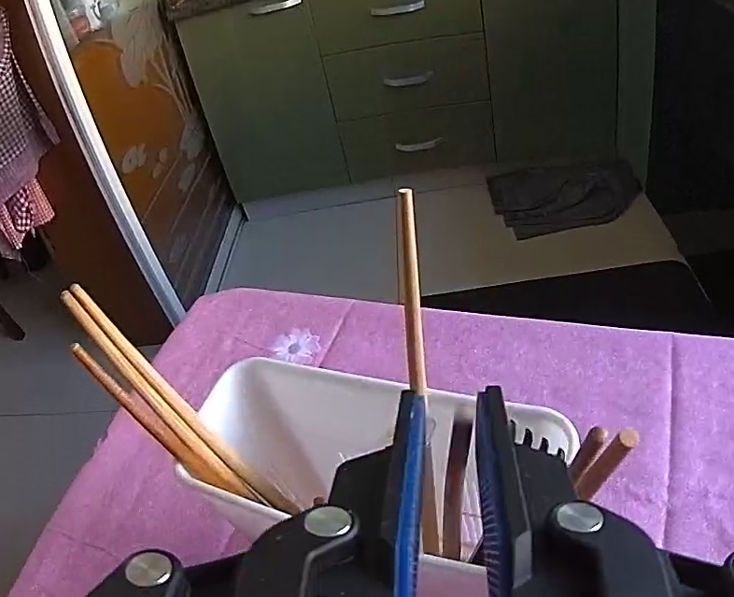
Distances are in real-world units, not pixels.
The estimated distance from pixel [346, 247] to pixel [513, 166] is 60 cm.
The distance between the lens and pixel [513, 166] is 180 cm.
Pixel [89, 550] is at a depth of 36 cm.
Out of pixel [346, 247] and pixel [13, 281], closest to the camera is pixel [346, 247].
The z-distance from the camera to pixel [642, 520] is 29 cm.
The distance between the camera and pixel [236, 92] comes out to 163 cm.
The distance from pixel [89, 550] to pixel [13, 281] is 215 cm.
